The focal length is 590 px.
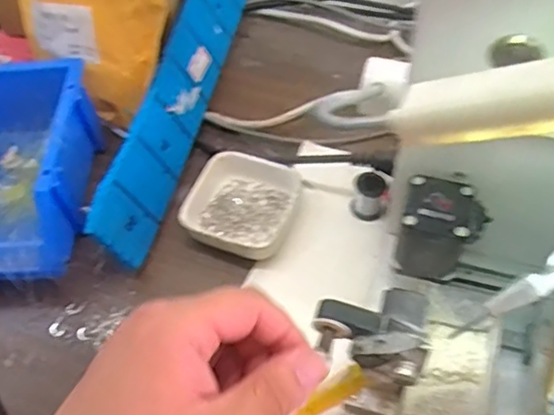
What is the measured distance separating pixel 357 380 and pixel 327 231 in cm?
16.8

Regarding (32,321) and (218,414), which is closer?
(218,414)

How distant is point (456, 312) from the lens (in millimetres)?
396

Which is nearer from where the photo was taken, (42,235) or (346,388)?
(346,388)

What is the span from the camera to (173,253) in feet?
1.617

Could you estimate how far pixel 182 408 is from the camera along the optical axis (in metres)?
0.238

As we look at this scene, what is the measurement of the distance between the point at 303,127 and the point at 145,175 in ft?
0.527

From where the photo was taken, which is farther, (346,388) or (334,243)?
(334,243)

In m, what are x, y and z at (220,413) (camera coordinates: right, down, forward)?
(-0.023, 0.085, 0.244)

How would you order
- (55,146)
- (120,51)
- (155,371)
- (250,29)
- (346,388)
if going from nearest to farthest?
(155,371) < (346,388) < (55,146) < (120,51) < (250,29)

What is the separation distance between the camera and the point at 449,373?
0.382 metres

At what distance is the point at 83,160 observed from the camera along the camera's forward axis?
521mm

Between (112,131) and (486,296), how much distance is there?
369mm

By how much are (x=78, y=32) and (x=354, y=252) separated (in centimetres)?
30.3

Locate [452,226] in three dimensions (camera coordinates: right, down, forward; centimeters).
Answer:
(10.6, 1.2, 35.5)

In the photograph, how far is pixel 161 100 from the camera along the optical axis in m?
0.509

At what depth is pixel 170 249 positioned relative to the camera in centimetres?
49.5

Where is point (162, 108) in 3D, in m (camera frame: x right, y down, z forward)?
(-0.097, -0.085, 0.510)

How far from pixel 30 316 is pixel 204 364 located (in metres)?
0.274

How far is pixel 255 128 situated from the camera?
54.2cm

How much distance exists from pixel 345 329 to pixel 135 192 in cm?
23.9

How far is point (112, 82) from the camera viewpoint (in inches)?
20.94

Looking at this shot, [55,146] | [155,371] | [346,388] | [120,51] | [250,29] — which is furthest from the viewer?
[250,29]
